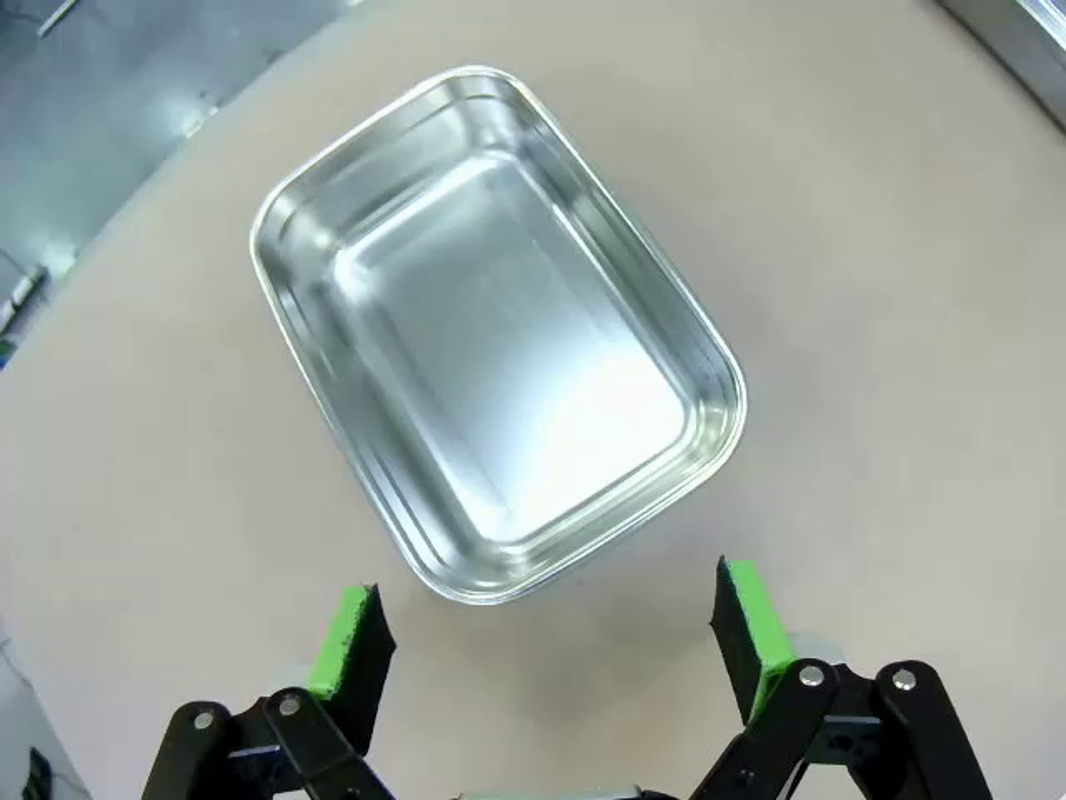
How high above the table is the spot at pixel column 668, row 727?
roughly 0.0 centimetres
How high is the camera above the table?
roughly 24.9 centimetres
